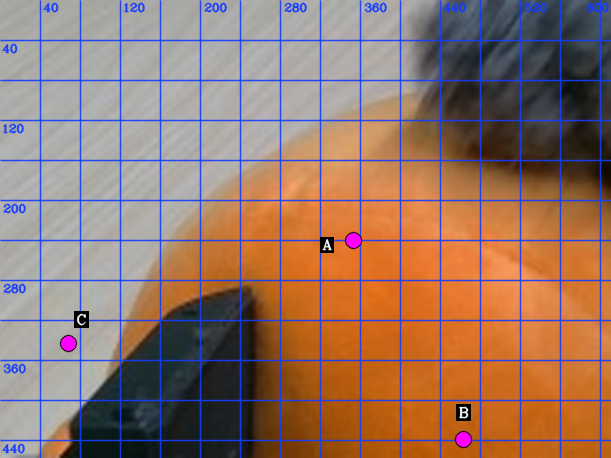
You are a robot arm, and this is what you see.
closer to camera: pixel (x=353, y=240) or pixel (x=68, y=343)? pixel (x=353, y=240)
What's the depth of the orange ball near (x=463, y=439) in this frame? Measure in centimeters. 7.7
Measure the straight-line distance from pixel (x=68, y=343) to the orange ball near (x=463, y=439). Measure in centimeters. 18.2
